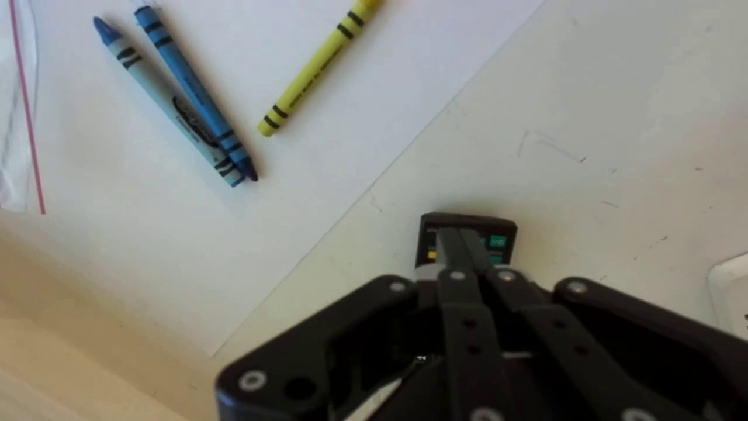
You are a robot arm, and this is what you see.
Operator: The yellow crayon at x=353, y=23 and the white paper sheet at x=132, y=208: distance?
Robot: 146 millimeters
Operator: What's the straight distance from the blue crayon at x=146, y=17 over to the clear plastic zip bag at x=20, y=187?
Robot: 117 millimeters
